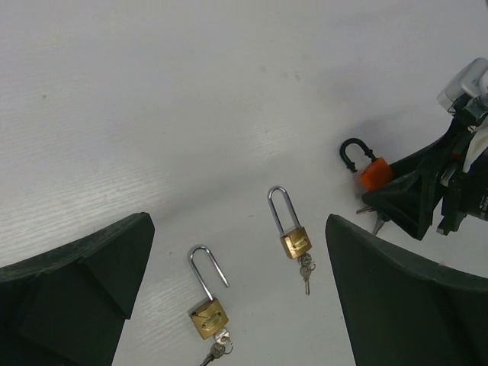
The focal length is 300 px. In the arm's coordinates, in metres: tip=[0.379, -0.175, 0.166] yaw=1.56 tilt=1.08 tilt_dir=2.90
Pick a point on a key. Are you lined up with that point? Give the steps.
Key: pixel (217, 351)
Where the gripper would land if lowered vertically: (181, 222)
Offset right in the image ≈ 0.040 m
Offset up in the image ≈ -0.126 m
Image right, in the arm's axes = (cos(yaw), sin(yaw)) = (cos(1.56), sin(1.56)) = (0.011, 1.000)
Image up, in the arm's axes = (-sin(yaw), cos(yaw)) = (-1.000, 0.011)
Move = offset right × image right + offset up × image up = 0.040 × (0.011, 1.000) + (-0.126) × (-1.000, 0.011) = (0.126, 0.039) m
Target = tip + move = (0.379, -0.175) + (0.126, 0.039) = (0.505, -0.136) m
Length of the move = √(0.126² + 0.039²) = 0.132 m
Lined up (within 0.02 m)? 0.132 ≥ 0.02, so no
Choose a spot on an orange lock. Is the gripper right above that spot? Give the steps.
Orange lock: pixel (377, 175)
Where the gripper would land if lowered vertically: (181, 222)
Offset right in the image ≈ 0.226 m
Offset up in the image ≈ 0.058 m
Image right, in the arm's axes = (cos(yaw), sin(yaw)) = (cos(1.56), sin(1.56)) = (0.011, 1.000)
Image up, in the arm's axes = (-sin(yaw), cos(yaw)) = (-1.000, 0.011)
Move = offset right × image right + offset up × image up = 0.226 × (0.011, 1.000) + 0.058 × (-1.000, 0.011) = (-0.056, 0.227) m
Target = tip + move = (0.379, -0.175) + (-0.056, 0.227) = (0.323, 0.052) m
Length of the move = √((-0.056)² + 0.227²) = 0.234 m
Lined up (within 0.02 m)? 0.234 ≥ 0.02, so no
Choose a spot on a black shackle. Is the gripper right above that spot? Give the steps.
Black shackle: pixel (351, 141)
Where the gripper would land if lowered vertically: (181, 222)
Offset right in the image ≈ 0.214 m
Offset up in the image ≈ 0.106 m
Image right, in the arm's axes = (cos(yaw), sin(yaw)) = (cos(1.56), sin(1.56)) = (0.011, 1.000)
Image up, in the arm's axes = (-sin(yaw), cos(yaw)) = (-1.000, 0.011)
Move = offset right × image right + offset up × image up = 0.214 × (0.011, 1.000) + 0.106 × (-1.000, 0.011) = (-0.104, 0.215) m
Target = tip + move = (0.379, -0.175) + (-0.104, 0.215) = (0.275, 0.040) m
Length of the move = √((-0.104)² + 0.215²) = 0.239 m
Lined up (within 0.02 m)? 0.239 ≥ 0.02, so no
